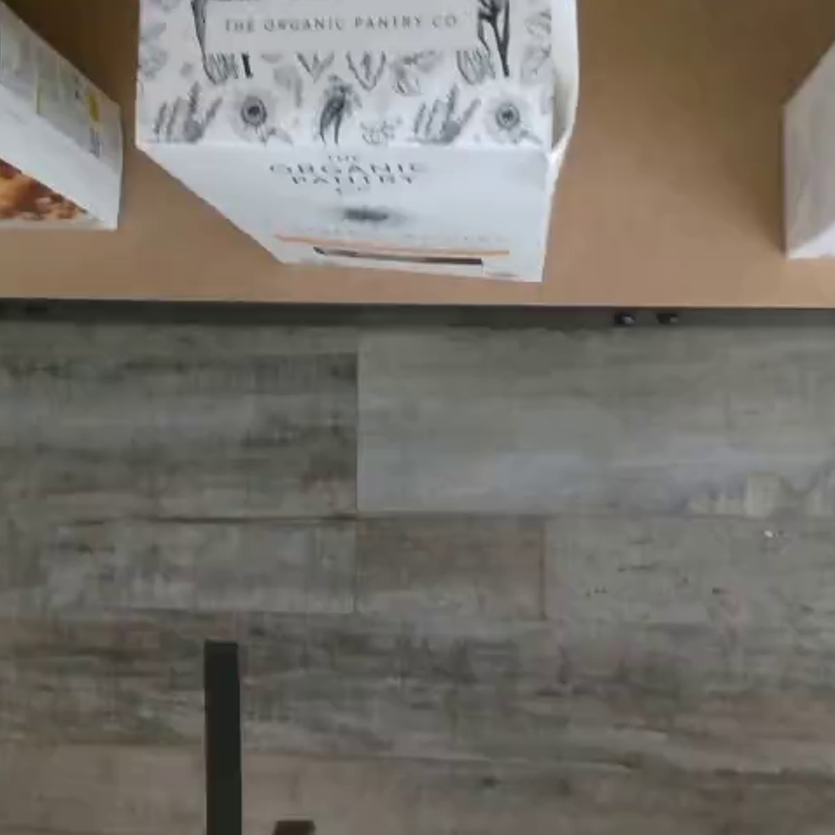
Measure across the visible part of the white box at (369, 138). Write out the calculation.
True size ≈ 12.1 cm
Opposite edges: (137, 138), (568, 138)
Size in the image = 568 - 137 = 431 px
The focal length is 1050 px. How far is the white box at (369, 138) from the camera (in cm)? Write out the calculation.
Depth = focal length * true size / size in the image = 1050 * 12.1 / 431 = 29.5 cm
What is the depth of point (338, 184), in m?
0.33
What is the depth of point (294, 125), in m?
0.29
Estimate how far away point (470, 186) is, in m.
0.32
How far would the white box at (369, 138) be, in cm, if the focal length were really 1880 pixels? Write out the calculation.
Depth = focal length * true size / size in the image = 1880 * 12.1 / 431 = 52.8 cm
